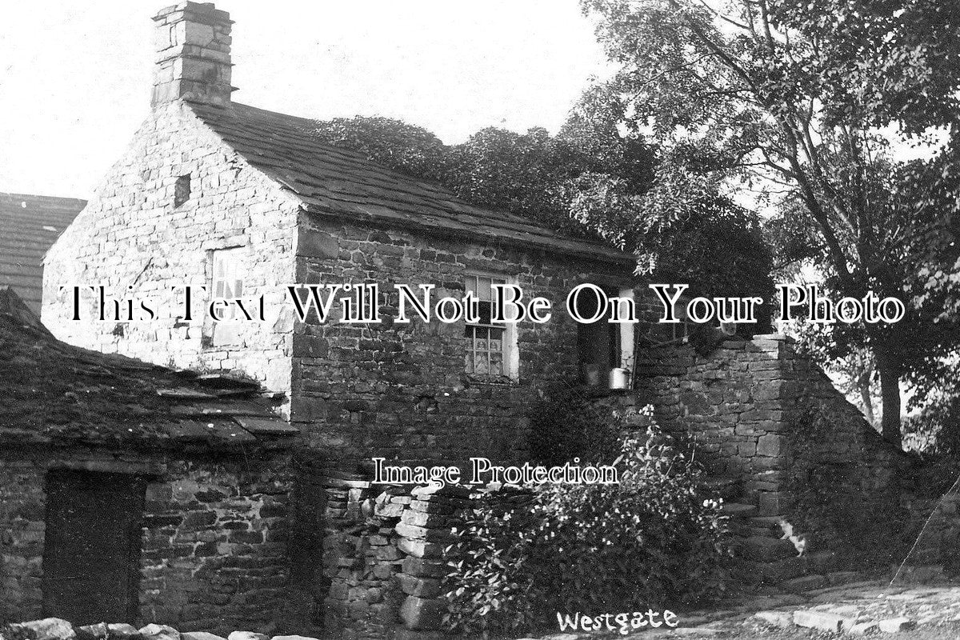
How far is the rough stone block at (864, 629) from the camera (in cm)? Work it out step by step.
Opposite edges: (848, 631), (877, 626)
True size ≈ 26.2 cm
Size in the image = sqrt((877 - 848)^2 + (631 - 626)^2) = 29 px
Focal length ≈ 1040 px
Depth = focal length * true size / size in the image = 1040 * 26.2 / 29 = 939.6 cm
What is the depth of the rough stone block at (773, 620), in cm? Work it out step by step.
Opposite edges: (754, 616), (792, 619)
True size ≈ 38.1 cm
Size in the image = sqrt((792 - 754)^2 + (619 - 616)^2) = 38 px
Depth = focal length * true size / size in the image = 1040 * 38.1 / 38 = 1042.7 cm
